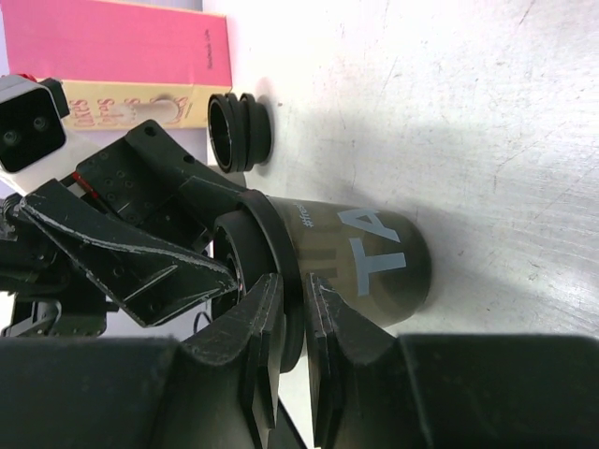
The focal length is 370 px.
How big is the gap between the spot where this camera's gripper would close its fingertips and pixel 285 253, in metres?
0.008

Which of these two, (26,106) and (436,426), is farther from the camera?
(26,106)

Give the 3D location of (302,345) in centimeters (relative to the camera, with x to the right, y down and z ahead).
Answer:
(0.2, 5.2, 15.7)

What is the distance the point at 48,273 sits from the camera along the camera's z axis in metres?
0.282

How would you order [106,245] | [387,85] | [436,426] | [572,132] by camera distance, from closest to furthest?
[436,426], [572,132], [106,245], [387,85]

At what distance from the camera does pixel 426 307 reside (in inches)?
8.13

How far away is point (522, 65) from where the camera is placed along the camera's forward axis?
0.146m

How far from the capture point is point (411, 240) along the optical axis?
7.71 inches

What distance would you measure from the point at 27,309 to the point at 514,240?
0.357 metres

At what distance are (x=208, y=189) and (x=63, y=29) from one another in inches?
15.63

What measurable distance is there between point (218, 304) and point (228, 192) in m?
0.067

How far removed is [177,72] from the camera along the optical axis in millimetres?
508

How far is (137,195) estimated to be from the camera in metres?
0.237

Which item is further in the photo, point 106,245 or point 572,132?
point 106,245

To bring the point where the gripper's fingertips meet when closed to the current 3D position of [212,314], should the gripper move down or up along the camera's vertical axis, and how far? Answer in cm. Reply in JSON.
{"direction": "down", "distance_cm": 3.3}

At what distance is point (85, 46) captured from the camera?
0.465 metres

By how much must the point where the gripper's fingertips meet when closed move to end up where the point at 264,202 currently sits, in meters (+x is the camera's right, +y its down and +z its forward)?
(-0.012, -0.028, 0.018)

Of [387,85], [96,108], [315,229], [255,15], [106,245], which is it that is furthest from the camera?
[96,108]

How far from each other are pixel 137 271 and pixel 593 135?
221 mm

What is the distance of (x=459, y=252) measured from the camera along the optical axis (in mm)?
182

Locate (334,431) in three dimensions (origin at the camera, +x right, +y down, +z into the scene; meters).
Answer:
(0.007, 0.039, 0.068)

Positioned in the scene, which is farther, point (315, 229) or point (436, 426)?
point (315, 229)

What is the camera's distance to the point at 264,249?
6.30 inches

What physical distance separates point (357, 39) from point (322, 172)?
4.06 inches

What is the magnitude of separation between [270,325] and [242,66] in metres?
0.463

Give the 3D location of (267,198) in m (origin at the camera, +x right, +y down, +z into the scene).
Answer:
(-0.014, -0.011, 0.173)

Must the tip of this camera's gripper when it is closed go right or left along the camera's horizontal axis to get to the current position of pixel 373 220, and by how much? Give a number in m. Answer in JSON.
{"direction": "right", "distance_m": 0.043}
